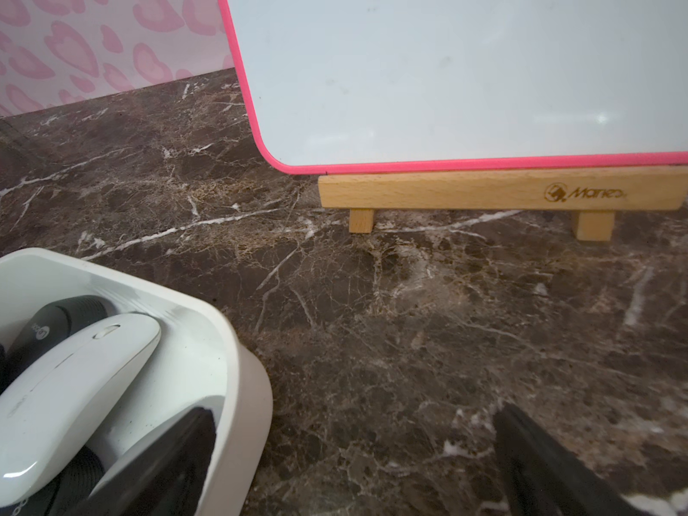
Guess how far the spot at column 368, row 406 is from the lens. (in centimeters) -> 17.2 cm.
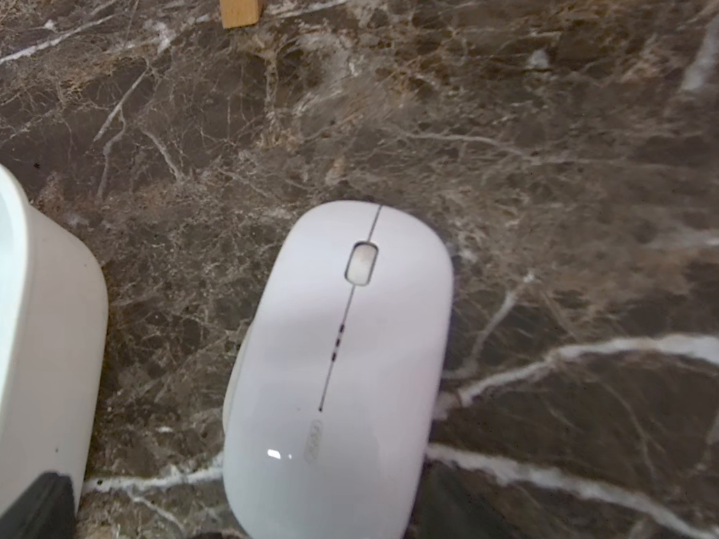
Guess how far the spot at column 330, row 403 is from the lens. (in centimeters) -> 13.9 cm.
